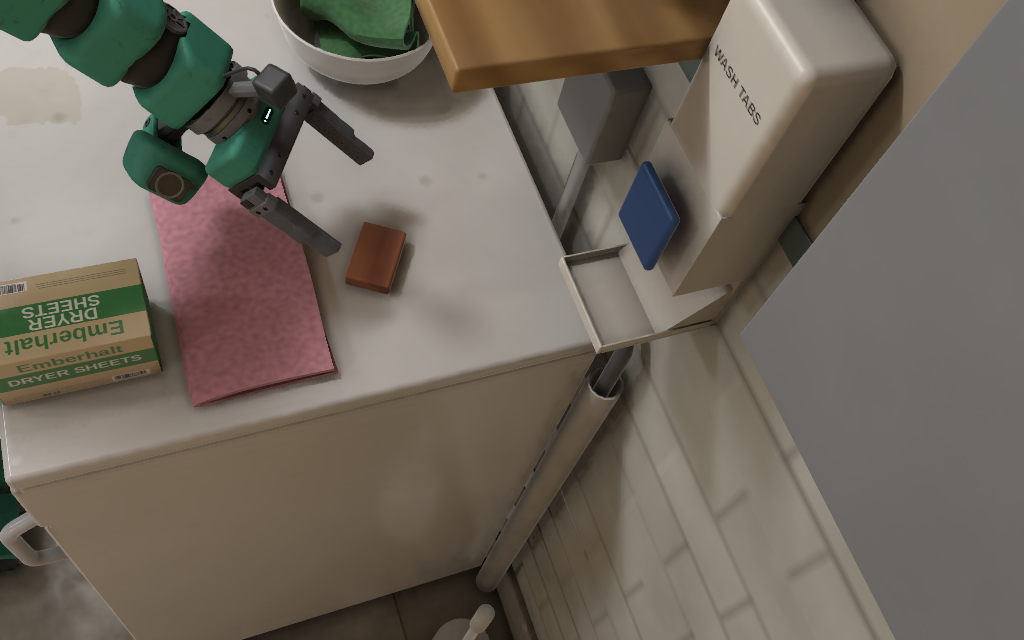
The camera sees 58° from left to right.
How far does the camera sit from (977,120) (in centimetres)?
39.3

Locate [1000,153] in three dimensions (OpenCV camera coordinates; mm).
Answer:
(202, -69, 385)

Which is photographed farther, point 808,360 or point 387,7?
point 387,7

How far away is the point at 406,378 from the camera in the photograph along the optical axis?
877 mm

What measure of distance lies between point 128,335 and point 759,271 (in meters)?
0.514

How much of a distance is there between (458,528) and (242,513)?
0.431 meters

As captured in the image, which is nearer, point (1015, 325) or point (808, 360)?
point (1015, 325)

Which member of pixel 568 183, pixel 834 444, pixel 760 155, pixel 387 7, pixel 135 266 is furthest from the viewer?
pixel 387 7

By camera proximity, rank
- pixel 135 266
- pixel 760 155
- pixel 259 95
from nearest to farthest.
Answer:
pixel 760 155
pixel 259 95
pixel 135 266

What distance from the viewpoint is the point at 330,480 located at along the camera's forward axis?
1016 millimetres

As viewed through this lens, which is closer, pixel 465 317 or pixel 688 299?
pixel 688 299

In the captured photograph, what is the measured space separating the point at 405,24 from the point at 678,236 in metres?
0.486

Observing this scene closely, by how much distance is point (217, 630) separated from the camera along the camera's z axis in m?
1.409

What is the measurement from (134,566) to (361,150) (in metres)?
0.537

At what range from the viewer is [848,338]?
1.641 ft

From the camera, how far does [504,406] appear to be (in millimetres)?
1002

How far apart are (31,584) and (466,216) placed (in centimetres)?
105.4

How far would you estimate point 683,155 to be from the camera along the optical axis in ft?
2.129

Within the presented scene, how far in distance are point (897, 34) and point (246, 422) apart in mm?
600

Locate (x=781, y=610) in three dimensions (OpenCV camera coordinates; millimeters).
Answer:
(227, 245, 786)

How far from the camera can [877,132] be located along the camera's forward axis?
1.863 ft

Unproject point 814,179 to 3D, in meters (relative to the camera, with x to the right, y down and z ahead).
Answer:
(0.200, -0.093, 0.617)

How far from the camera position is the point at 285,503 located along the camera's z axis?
103.0 centimetres
